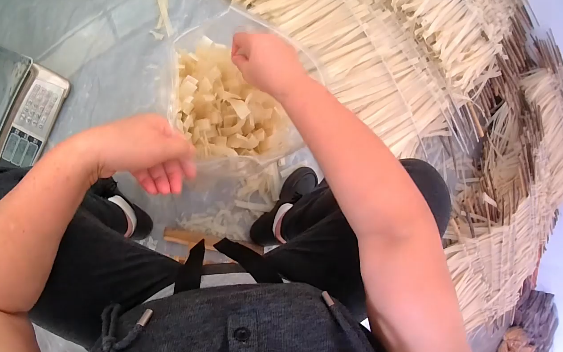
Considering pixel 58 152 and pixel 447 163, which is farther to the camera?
pixel 447 163

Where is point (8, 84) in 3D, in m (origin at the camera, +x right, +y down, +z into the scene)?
(-0.643, -0.229, 0.381)

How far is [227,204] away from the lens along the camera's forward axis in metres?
0.70

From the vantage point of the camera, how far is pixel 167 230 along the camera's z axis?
633 mm

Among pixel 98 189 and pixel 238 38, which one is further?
pixel 98 189

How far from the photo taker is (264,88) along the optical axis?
329 millimetres

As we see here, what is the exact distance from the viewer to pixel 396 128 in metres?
0.80

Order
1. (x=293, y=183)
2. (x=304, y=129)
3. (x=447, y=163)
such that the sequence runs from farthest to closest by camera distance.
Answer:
(x=447, y=163) → (x=293, y=183) → (x=304, y=129)

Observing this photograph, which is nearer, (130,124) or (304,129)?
(130,124)

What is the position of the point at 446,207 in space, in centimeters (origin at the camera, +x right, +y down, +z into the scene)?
(25.7, 4.7, 36.2)

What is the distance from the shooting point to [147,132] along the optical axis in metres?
0.22

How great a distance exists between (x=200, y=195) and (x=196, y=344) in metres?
0.54

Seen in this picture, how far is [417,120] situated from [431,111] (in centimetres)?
7.1

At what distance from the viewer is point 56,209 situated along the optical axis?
0.17 metres

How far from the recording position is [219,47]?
367 mm

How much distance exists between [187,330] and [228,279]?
158 millimetres

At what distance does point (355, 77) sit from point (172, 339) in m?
0.78

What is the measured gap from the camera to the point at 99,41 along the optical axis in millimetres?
554

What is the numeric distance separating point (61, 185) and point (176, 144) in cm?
12.1

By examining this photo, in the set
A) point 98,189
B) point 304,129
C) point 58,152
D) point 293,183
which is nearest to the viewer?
point 58,152

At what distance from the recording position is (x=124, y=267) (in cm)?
29.8

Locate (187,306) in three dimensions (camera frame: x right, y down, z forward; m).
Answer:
(-0.074, 0.112, 0.202)

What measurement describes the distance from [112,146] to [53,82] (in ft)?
1.79
